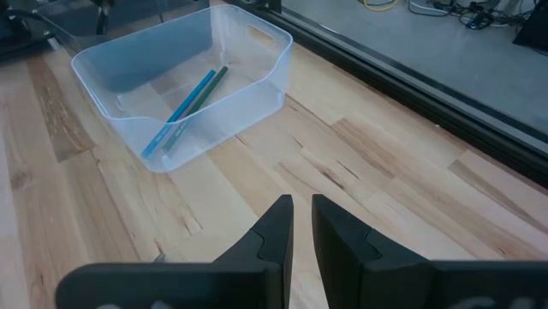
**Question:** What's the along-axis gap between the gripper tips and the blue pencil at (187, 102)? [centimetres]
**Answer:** roughly 24.1cm

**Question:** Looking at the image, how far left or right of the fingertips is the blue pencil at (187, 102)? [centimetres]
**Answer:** left 11.8cm

